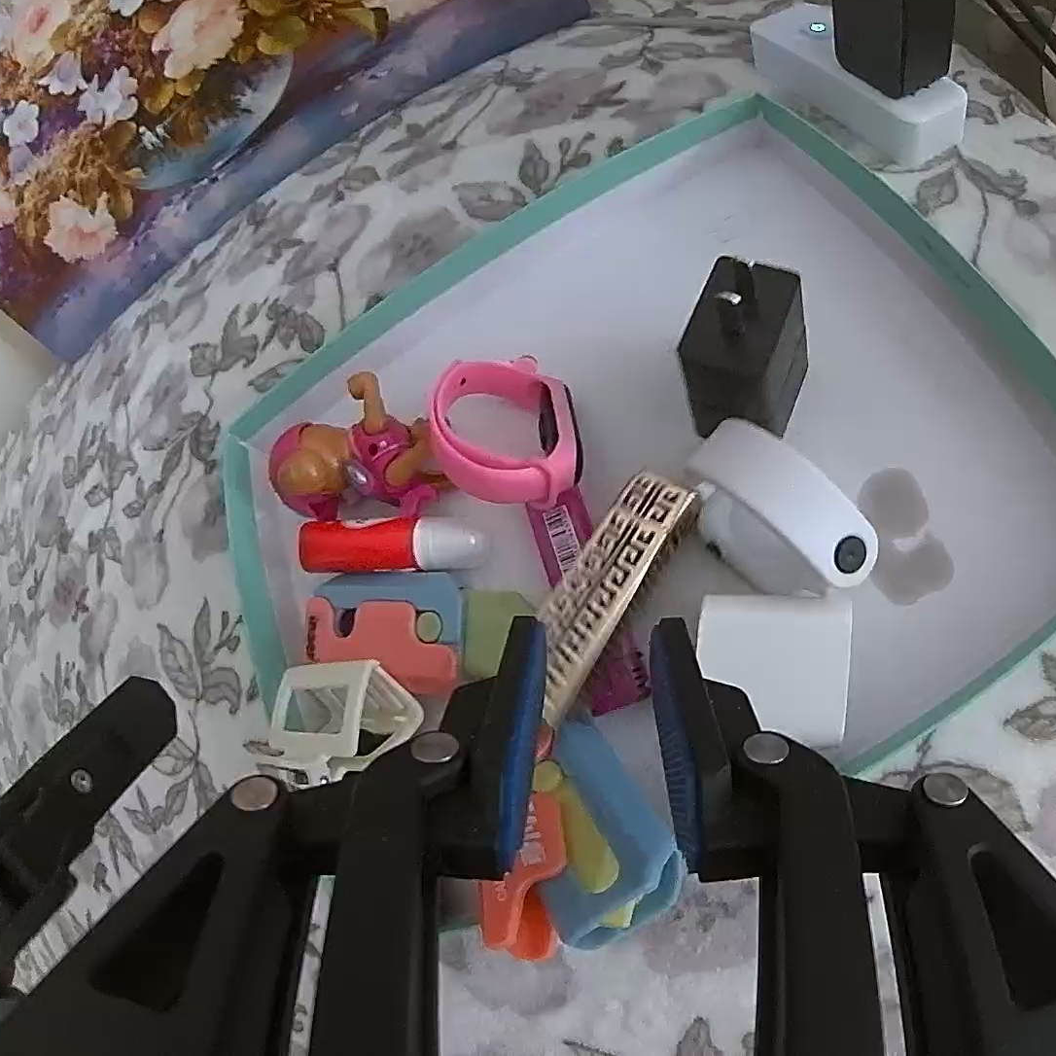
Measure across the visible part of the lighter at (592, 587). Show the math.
Real span ≈ 2.1 cm
Edges: (567, 571), (627, 610)
Span in pixels = √((627 − 567)² + (610 − 571)²) = 72 px
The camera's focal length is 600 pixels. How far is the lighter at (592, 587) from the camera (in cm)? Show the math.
Depth = focal length × real span ÷ span in pixels = 600 × 2.1 ÷ 72 = 17.5 cm
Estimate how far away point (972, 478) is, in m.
0.168
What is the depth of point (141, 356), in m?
0.368
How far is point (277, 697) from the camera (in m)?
0.188
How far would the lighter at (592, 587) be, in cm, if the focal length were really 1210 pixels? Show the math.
Depth = focal length × real span ÷ span in pixels = 1210 × 2.1 ÷ 72 = 35.3 cm
